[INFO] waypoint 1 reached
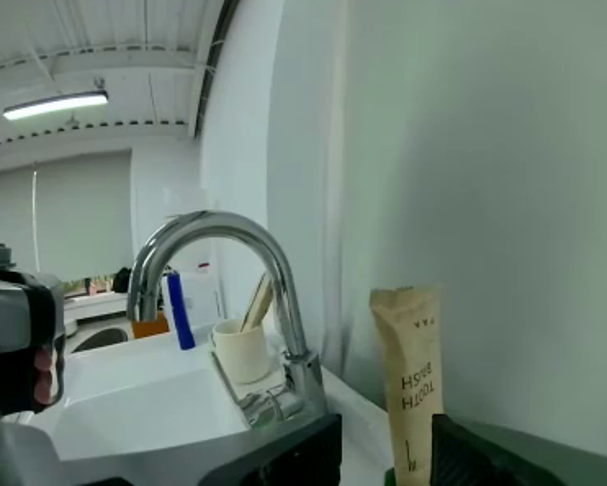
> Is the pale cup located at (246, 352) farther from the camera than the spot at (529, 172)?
yes
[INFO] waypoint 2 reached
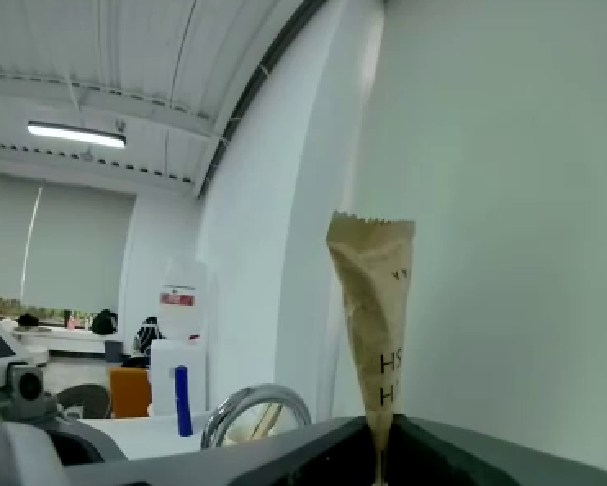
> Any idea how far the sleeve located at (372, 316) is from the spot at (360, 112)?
824 millimeters
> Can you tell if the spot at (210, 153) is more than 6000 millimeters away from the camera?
no
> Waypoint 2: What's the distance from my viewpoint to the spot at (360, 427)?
78 millimeters
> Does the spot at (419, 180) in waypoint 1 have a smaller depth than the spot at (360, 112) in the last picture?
yes
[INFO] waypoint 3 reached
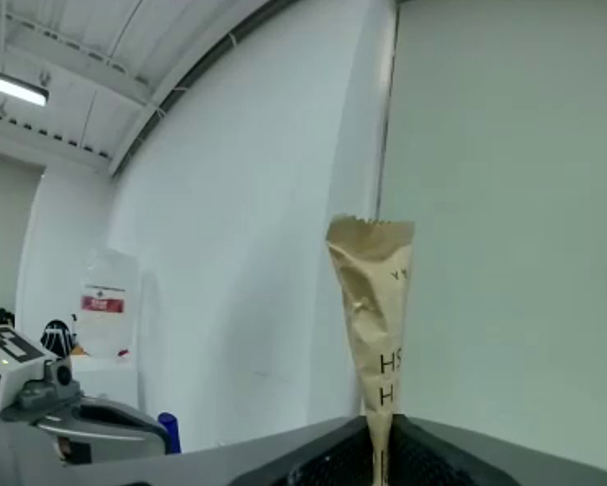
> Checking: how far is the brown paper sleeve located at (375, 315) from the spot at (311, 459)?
53 millimeters
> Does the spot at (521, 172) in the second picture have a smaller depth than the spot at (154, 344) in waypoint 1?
yes
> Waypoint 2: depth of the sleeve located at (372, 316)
83 millimeters
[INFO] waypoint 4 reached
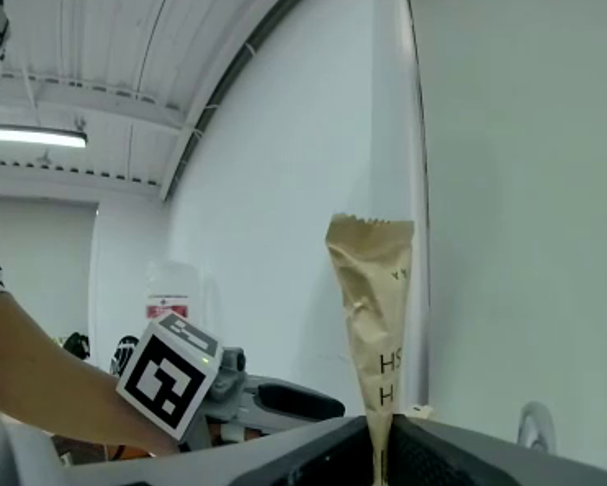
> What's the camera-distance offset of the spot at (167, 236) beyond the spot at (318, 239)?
3067 millimeters
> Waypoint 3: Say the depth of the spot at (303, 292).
464 millimeters
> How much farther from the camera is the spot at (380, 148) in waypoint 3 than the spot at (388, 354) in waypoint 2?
579 millimeters
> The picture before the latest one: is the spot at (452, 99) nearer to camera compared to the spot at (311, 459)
no
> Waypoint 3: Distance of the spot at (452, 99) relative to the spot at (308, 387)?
779 millimeters
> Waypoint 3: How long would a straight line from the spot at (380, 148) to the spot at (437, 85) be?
260 millimeters
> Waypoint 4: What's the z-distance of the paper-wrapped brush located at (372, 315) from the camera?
83 millimeters
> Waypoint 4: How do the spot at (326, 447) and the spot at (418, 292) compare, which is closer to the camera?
the spot at (326, 447)
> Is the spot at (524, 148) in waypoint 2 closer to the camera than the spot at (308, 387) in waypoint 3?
yes
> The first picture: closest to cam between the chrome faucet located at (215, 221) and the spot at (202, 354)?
the chrome faucet located at (215, 221)
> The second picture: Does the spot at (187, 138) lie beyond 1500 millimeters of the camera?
yes
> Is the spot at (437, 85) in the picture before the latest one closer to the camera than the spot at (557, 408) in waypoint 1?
no
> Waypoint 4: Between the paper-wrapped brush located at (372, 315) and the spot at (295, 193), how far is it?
594 millimeters
